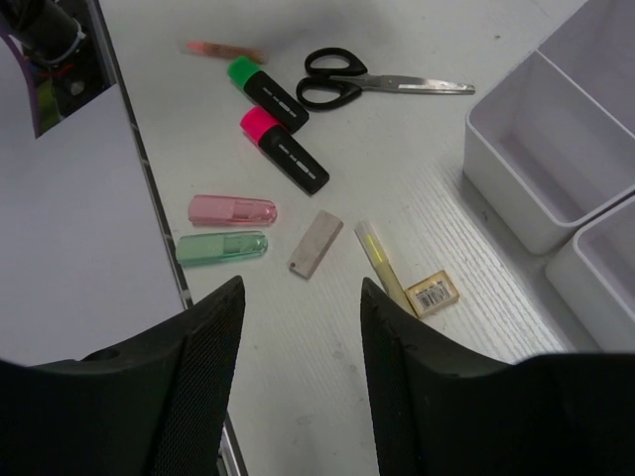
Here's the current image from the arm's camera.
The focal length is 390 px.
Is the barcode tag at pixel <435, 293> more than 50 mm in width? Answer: no
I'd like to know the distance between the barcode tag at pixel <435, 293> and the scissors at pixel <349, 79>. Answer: Best guess: 8.2 in.
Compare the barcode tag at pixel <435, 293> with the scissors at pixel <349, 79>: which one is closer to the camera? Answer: The barcode tag.
